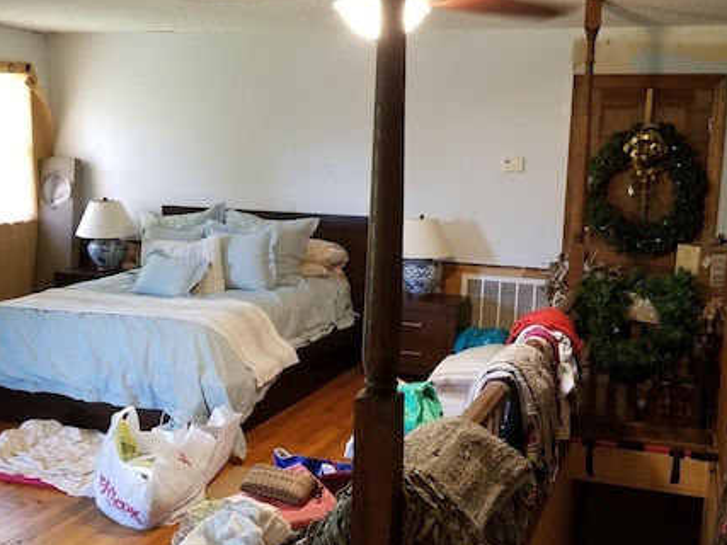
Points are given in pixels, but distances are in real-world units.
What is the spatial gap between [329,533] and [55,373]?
3297 mm

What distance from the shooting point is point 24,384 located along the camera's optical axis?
4.59m

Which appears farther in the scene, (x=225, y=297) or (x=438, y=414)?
(x=225, y=297)

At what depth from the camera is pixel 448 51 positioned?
560cm

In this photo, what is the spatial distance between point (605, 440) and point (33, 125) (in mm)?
4951

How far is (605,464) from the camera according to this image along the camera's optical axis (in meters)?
3.87

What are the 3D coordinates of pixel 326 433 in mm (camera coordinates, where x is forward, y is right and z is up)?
(4646, -206, -894)

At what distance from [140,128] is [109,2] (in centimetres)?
163

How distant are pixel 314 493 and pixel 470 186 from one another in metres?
3.55

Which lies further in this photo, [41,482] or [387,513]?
[41,482]

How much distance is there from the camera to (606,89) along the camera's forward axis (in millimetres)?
5169

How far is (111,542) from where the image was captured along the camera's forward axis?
3.41m

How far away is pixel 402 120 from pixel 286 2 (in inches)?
141

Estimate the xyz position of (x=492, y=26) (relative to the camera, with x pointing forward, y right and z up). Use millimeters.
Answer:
(5309, 816, 1540)

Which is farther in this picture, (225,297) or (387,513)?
(225,297)

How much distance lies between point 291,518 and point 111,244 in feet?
14.2

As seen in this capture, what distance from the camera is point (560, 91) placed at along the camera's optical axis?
210 inches

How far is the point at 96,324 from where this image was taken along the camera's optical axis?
4.51 m

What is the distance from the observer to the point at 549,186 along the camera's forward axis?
17.8 ft

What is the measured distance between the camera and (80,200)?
681 centimetres

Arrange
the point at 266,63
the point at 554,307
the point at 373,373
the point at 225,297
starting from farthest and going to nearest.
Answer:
1. the point at 266,63
2. the point at 225,297
3. the point at 554,307
4. the point at 373,373

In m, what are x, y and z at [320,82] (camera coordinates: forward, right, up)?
(6.00, -0.29, 1.32)

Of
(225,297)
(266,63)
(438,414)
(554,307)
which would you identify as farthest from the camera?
(266,63)
